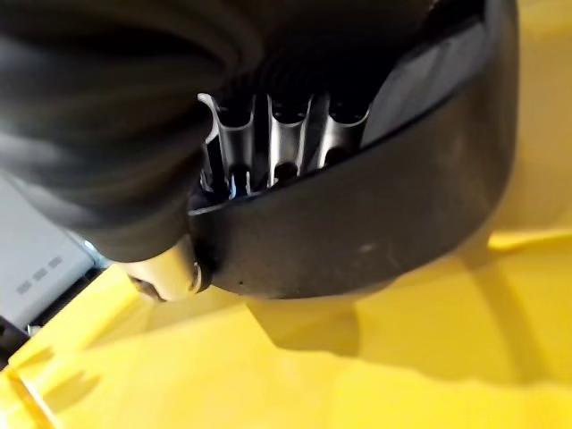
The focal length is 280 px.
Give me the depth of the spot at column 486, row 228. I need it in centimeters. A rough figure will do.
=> ~11 centimeters
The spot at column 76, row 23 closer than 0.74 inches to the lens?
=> no
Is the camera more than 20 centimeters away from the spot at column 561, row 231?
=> no
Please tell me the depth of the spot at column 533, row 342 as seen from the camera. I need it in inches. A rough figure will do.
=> ~3 inches
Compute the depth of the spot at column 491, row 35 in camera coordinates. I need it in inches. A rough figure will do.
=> ~3 inches
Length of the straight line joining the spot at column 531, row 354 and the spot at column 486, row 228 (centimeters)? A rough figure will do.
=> ~4 centimeters
